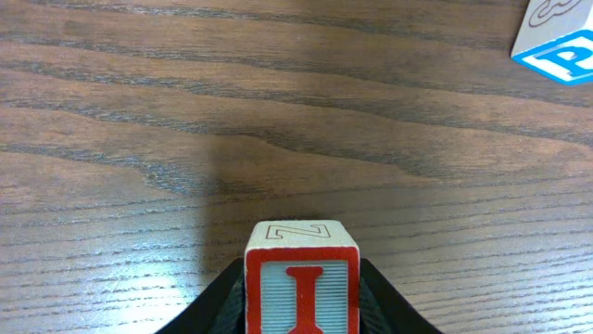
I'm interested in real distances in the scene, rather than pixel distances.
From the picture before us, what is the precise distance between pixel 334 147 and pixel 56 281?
106 mm

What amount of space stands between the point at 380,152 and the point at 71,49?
0.366ft

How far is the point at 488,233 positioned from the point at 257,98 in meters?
0.107

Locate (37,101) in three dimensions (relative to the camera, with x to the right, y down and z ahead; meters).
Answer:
(-0.085, -0.021, 0.097)

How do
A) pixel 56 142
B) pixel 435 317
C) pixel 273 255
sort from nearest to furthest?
pixel 273 255
pixel 56 142
pixel 435 317

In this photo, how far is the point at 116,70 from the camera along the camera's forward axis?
0.100 m

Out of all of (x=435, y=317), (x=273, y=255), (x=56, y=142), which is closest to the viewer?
(x=273, y=255)

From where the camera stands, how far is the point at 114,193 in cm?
10.1

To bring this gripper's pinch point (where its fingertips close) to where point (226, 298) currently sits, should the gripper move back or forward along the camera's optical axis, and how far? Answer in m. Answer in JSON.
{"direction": "back", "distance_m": 0.027}

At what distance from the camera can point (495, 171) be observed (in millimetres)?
121

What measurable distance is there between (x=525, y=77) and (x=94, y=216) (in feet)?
0.561

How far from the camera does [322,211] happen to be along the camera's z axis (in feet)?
0.366

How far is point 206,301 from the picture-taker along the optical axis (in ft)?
0.214

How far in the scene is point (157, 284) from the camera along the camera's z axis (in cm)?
10.4

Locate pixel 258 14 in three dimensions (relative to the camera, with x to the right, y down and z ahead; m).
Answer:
(-0.014, -0.054, 0.105)

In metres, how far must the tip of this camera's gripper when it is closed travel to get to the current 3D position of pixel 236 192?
0.035

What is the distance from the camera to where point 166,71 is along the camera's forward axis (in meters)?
0.102

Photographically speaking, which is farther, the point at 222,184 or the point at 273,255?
the point at 222,184

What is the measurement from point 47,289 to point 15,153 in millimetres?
46

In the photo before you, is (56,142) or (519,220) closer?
(56,142)

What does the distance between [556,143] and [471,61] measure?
0.051 m

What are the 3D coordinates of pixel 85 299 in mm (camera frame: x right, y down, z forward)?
(-73, 45, 101)

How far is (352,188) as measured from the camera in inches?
4.44

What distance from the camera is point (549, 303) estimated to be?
0.127m

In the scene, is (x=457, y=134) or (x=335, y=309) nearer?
(x=335, y=309)

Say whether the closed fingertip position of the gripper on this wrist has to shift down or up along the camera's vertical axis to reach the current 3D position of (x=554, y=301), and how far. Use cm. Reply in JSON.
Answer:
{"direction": "down", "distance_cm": 2.4}

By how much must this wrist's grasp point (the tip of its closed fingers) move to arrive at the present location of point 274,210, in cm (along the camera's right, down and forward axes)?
(-0.8, -1.8, 1.4)
